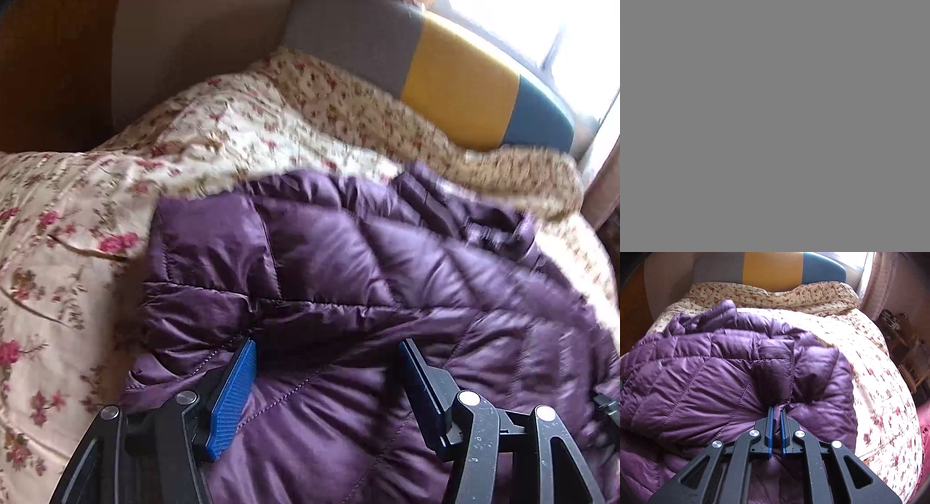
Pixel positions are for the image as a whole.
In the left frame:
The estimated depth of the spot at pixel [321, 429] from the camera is 91 millimetres.
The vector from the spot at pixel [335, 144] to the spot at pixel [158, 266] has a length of 449 millimetres.
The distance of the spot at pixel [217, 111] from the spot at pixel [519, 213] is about 448 millimetres.
